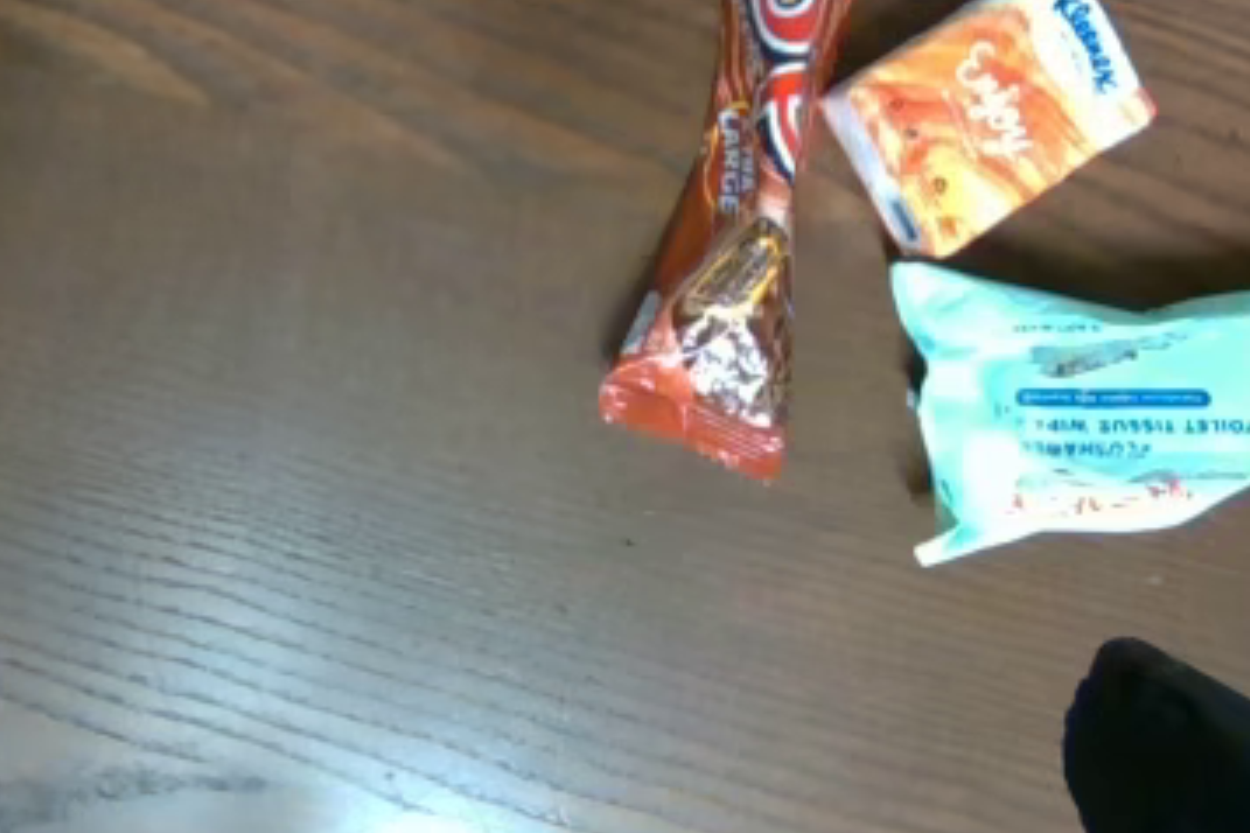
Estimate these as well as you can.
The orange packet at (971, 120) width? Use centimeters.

Around 5 centimeters, I'd say.

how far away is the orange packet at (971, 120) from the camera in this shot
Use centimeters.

Close to 30 centimeters.

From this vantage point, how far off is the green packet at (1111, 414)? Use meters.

0.29 meters.

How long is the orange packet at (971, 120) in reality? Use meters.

About 0.08 meters, I think.

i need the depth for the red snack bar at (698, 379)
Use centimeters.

It's 30 centimeters away.

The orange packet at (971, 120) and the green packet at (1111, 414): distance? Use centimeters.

~8 centimeters

